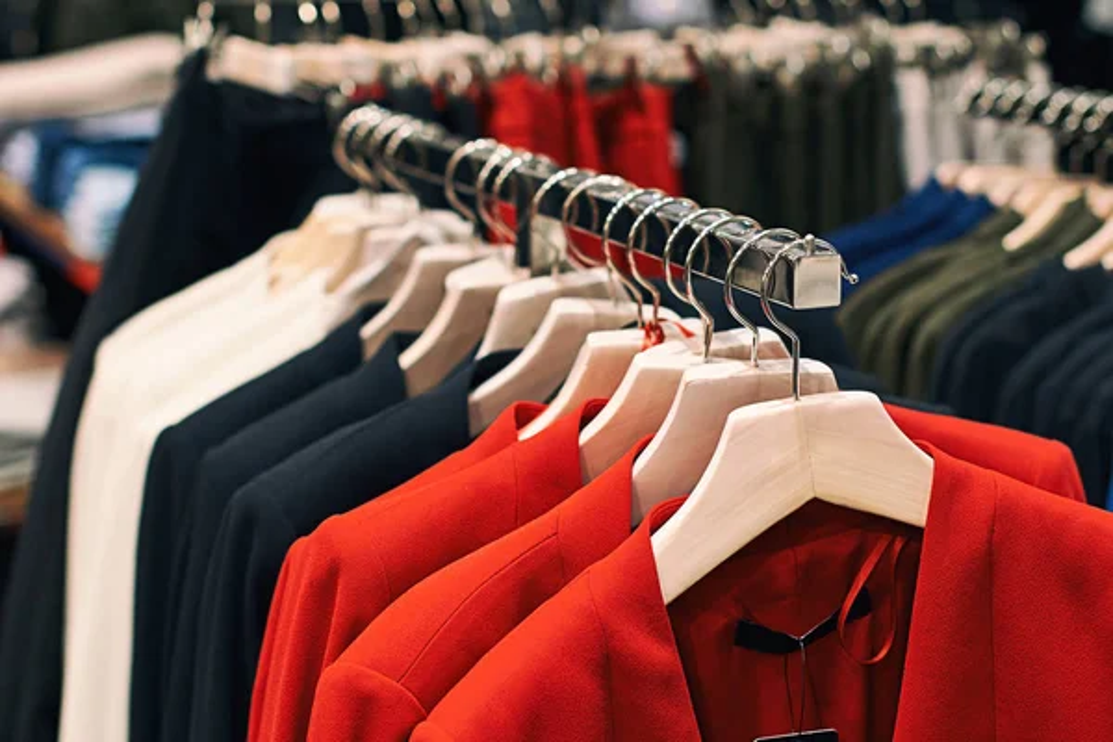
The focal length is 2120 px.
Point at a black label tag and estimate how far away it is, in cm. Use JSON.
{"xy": [796, 642], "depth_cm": 150.0}
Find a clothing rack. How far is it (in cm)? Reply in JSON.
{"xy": [529, 173], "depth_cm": 172.1}
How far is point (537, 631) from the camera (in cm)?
134.3
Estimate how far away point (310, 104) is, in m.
2.400
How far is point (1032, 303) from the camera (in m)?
1.997
